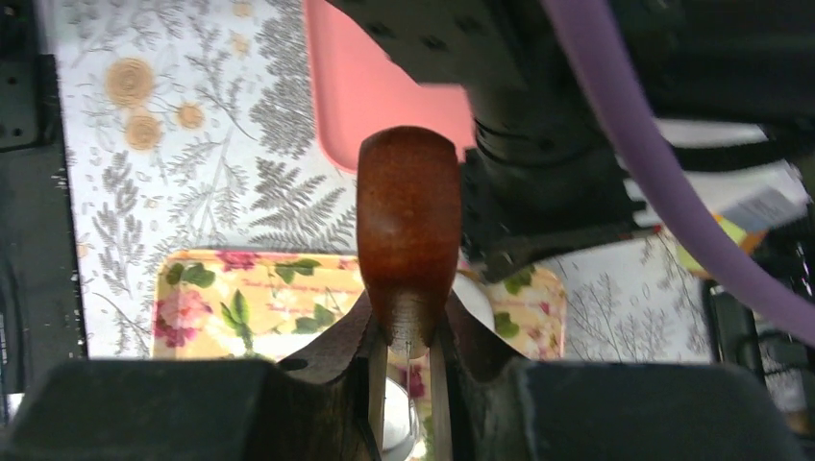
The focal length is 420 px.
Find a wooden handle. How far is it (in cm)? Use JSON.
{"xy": [408, 189], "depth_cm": 6.2}
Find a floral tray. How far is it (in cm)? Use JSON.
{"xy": [247, 304], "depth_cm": 31.0}
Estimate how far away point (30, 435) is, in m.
0.030
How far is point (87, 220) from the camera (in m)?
0.318
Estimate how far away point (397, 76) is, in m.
0.315
